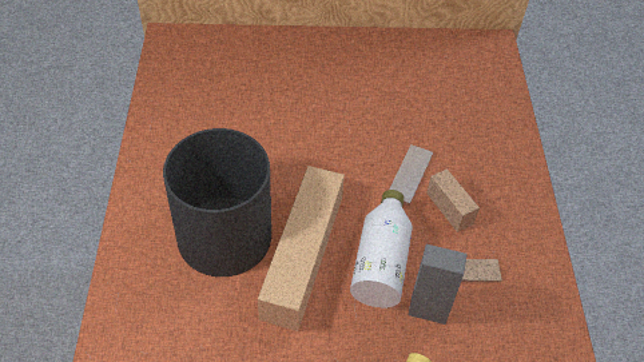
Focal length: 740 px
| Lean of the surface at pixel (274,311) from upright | 0 degrees |
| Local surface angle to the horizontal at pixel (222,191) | 89 degrees |
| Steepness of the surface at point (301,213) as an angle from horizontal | 0 degrees |
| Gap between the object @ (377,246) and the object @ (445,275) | 13 millimetres |
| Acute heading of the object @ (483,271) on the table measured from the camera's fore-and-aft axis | 86 degrees |
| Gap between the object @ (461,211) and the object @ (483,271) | 46 millimetres |
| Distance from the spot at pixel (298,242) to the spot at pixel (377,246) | 100 millimetres |
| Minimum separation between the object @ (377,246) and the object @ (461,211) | 49 millimetres |
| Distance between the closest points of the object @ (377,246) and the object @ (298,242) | 42 millimetres |
